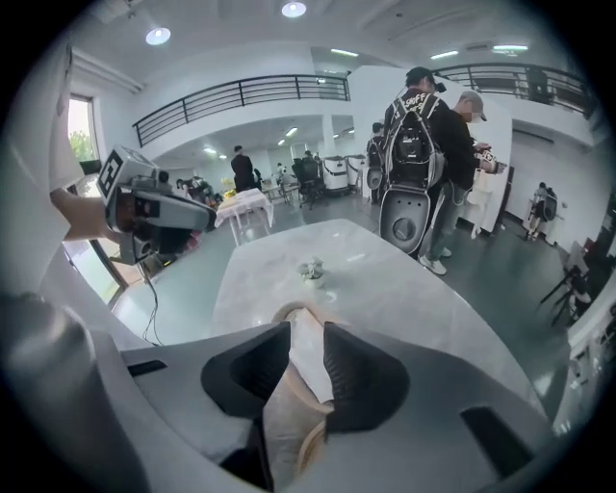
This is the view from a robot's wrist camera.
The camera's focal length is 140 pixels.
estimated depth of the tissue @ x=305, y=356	22cm
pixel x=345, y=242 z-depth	61cm
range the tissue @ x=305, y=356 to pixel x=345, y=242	47cm
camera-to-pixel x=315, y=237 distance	68cm
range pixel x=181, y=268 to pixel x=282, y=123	438cm
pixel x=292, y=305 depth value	28cm
